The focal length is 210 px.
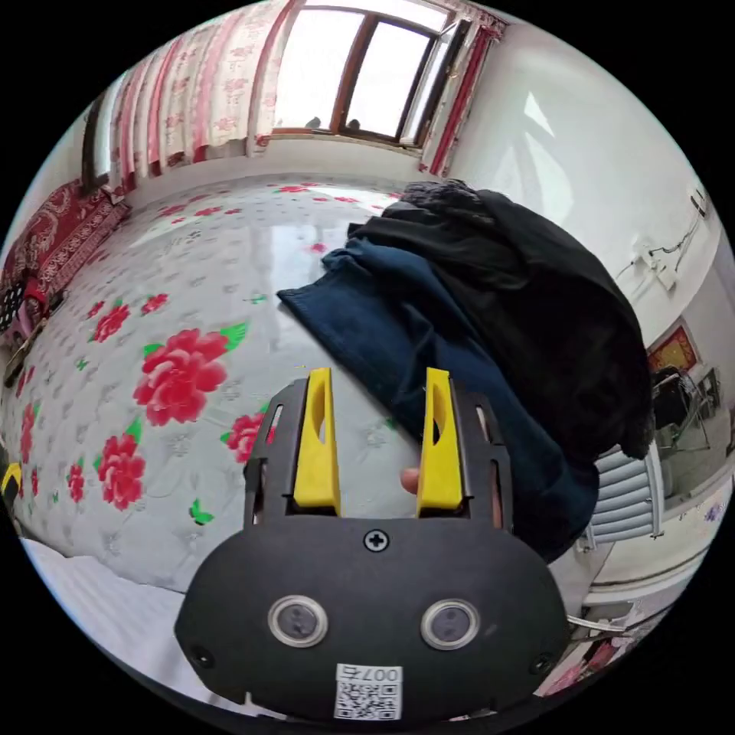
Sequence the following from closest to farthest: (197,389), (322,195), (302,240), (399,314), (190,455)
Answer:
(190,455), (197,389), (399,314), (302,240), (322,195)

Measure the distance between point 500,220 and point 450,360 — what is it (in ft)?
1.207

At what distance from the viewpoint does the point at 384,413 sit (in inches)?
15.29

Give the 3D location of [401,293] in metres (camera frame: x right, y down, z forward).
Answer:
(0.071, -0.181, 0.458)

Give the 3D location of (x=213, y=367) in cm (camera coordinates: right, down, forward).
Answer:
(-31.3, -1.4, 36.3)

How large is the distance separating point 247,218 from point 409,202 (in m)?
0.781

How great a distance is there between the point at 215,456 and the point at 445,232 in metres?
0.697

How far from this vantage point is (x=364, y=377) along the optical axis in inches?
15.67

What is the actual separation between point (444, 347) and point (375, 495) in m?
0.265

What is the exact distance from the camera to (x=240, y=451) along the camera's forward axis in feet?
0.977

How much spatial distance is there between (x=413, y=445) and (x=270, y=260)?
2.215 feet

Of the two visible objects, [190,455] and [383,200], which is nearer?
[190,455]

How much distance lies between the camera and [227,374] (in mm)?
364

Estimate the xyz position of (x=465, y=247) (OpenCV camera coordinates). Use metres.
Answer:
(0.229, -0.302, 0.429)

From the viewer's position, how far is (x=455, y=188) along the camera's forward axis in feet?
1.372

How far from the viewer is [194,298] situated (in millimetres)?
455

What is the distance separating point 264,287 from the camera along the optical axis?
1.697ft

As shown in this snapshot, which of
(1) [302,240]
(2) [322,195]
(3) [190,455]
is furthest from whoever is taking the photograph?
(2) [322,195]

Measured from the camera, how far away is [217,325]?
420 mm

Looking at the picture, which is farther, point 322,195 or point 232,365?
point 322,195

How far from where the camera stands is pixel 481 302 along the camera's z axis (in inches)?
16.01

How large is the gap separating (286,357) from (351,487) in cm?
27.1
